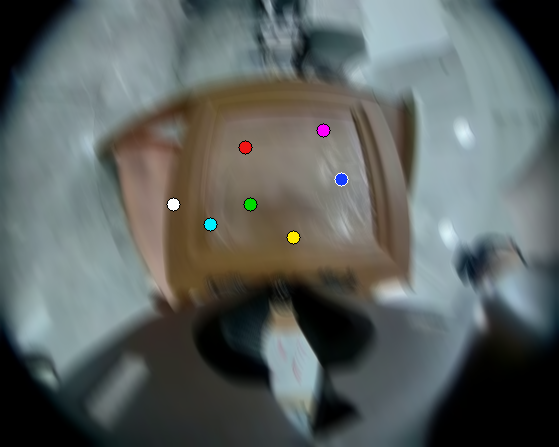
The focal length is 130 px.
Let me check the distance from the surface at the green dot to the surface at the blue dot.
0.101 m
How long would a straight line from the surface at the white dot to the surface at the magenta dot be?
0.199 m
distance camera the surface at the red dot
0.138 m
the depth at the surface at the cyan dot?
0.132 m
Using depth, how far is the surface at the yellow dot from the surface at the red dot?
0.115 m
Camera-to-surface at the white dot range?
0.127 m
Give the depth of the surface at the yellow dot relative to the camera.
0.129 m
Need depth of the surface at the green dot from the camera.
0.133 m
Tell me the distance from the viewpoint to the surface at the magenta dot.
0.139 m
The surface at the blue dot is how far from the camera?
0.134 m
